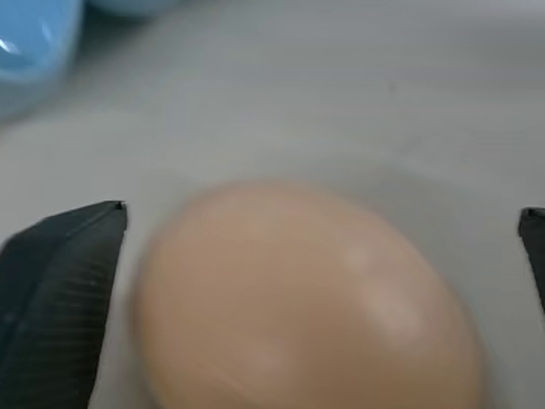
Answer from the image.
The spot at pixel [123, 230] is at a depth of 3.8 inches.
Of the spot at pixel [532, 251] and the spot at pixel [412, 163], the one nearer the lens is the spot at pixel [532, 251].
A straight line from the spot at pixel [266, 361] to the spot at pixel [123, 230] would be 1.3 inches long.
In the comparison between the spot at pixel [440, 292] and the spot at pixel [12, 124], the closer to the camera is the spot at pixel [440, 292].
The distance from the spot at pixel [412, 163] to the spot at pixel [532, 251] is 1.7 inches.
The direct distance between the spot at pixel [440, 292] and the spot at pixel [304, 213] works out to 1.0 inches.
